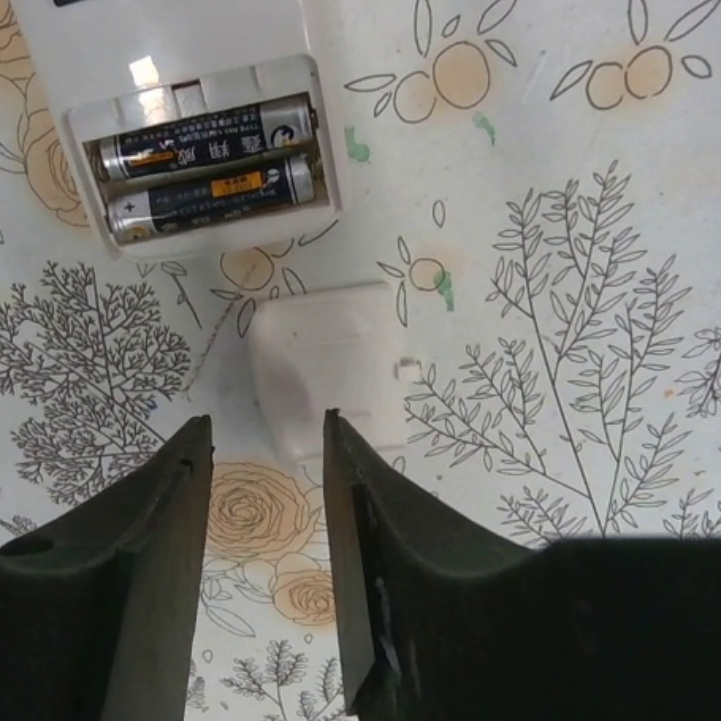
**How far is the dark label seen at (217, 137) in front of your fingers, counting only the direction they point? No need to be exact.**
Still 3 centimeters.

**Exercise: find the lateral displacement from the fingertips to the dark label seen at (217, 137). No need to be exact.**
Probably 1 centimeter to the left.

